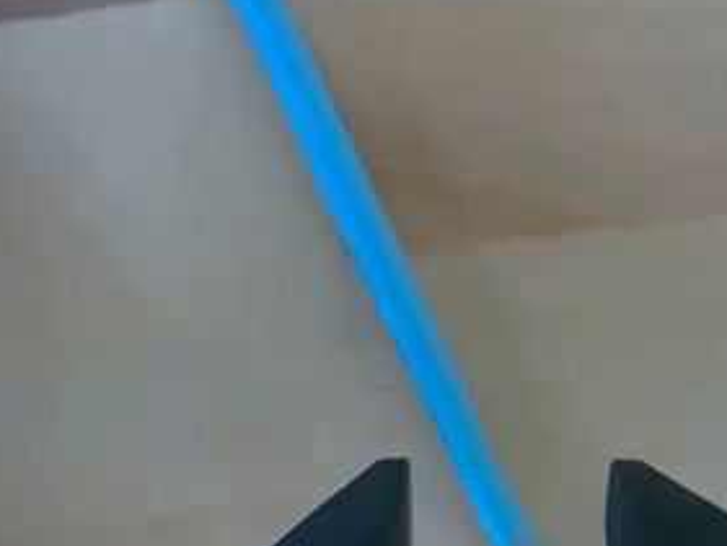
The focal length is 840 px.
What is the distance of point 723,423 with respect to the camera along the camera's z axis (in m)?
0.150

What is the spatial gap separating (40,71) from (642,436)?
12.4 centimetres

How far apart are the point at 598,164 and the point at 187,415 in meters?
0.090

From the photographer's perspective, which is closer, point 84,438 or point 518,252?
point 518,252

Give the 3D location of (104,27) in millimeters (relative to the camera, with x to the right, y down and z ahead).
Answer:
(-41, -39, 144)

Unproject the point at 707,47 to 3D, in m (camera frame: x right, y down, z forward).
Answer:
(0.055, -0.036, 0.133)

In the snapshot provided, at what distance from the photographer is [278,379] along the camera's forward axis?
0.522 feet

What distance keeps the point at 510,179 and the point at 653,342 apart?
40 millimetres

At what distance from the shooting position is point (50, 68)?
147mm

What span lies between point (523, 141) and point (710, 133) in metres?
0.031

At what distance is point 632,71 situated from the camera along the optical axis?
13.5 centimetres

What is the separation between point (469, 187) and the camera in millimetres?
144

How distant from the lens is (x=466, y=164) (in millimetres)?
143

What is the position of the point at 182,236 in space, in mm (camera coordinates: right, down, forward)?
(-31, -6, 153)

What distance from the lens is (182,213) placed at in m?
0.152

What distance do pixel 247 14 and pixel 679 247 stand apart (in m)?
0.081

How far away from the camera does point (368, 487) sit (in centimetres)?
9.4

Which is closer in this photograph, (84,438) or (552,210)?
(552,210)

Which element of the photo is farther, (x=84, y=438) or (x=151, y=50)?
(x=84, y=438)

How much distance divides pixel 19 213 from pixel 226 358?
44 millimetres

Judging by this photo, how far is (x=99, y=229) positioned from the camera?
155 millimetres
